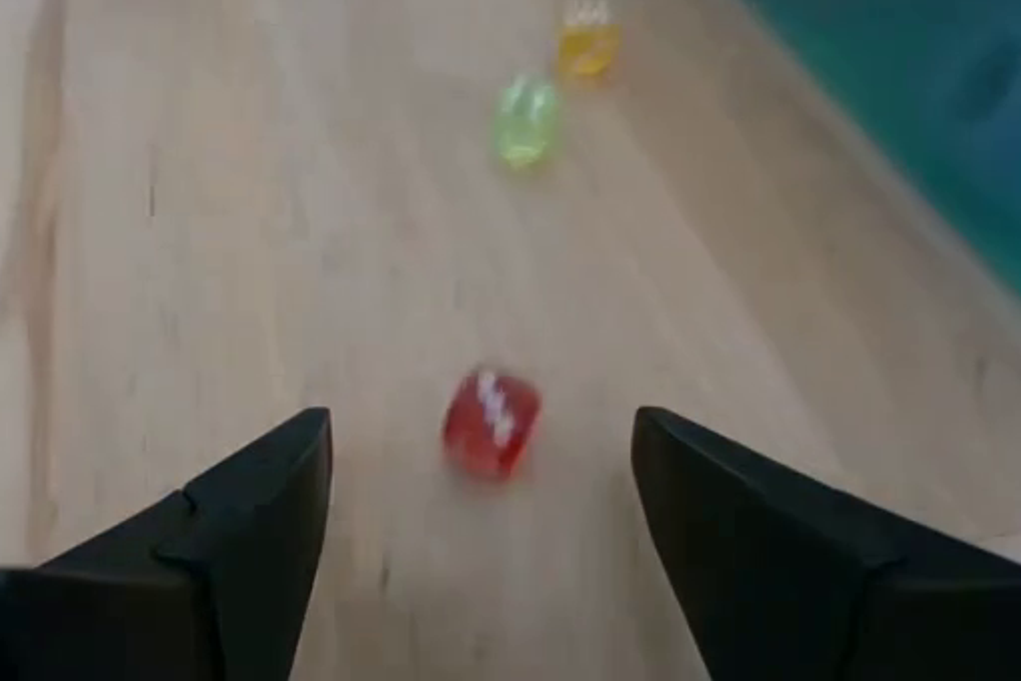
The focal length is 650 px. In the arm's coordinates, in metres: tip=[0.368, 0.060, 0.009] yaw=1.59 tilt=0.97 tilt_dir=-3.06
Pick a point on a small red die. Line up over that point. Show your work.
Small red die: at (491, 413)
Where the gripper would land: (481, 456)
Offset right in the picture ~ 0.002 m
Offset up in the picture ~ 0.007 m
Picture right, in the arm's axes = (cos(yaw), sin(yaw)) = (cos(1.59), sin(1.59)) = (-0.019, 1.000)
Picture up, in the arm's axes = (-sin(yaw), cos(yaw)) = (-1.000, -0.019)
Move = offset right * picture right + offset up * picture up = 0.002 * (-0.019, 1.000) + 0.007 * (-1.000, -0.019) = (-0.007, 0.002) m
Target = tip + move = (0.368, 0.060) + (-0.007, 0.002) = (0.361, 0.062) m
Length of the move = sqrt((-0.007)**2 + 0.002**2) = 0.007 m
Lined up before moving (within 0.02 m)? 0.007 < 0.02, so yes
